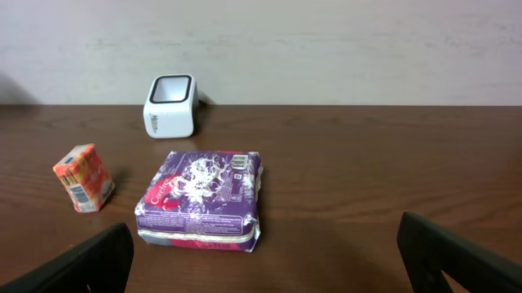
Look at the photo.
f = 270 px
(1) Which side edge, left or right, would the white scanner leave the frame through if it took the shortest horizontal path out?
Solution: Left.
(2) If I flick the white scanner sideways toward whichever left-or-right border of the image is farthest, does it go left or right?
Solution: Right.
